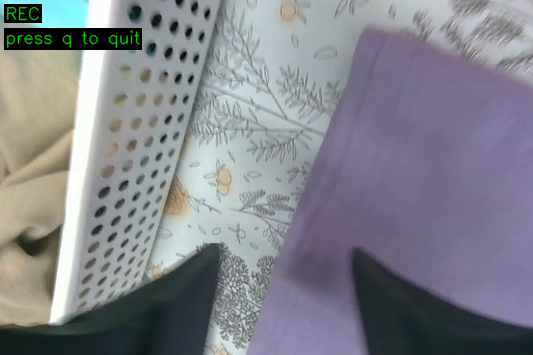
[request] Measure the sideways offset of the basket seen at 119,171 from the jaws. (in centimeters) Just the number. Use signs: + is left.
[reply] 8.0
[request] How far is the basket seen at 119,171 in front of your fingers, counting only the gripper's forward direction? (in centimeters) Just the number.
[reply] 4.3
